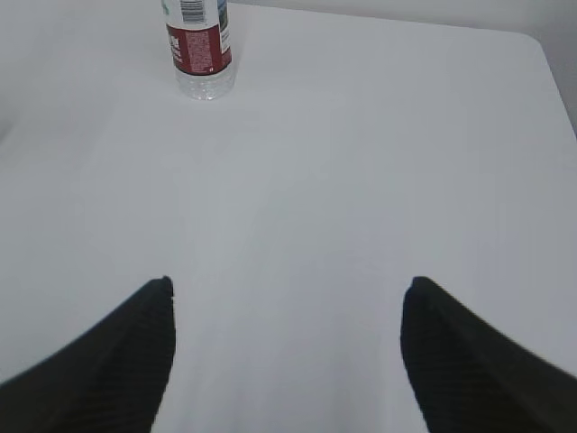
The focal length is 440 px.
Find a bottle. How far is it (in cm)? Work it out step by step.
Location: (196, 23)
Endpoints: (172, 51), (229, 45)
Size in the image = √((229 − 172)² + (51 − 45)²) = 57 px
True size ≈ 5.8 cm
Distance = focal length × true size ÷ size in the image = 440 × 5.8 ÷ 57 = 44.8 cm
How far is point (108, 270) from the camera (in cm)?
36.0
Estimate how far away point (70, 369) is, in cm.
7.5
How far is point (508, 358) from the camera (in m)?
0.08
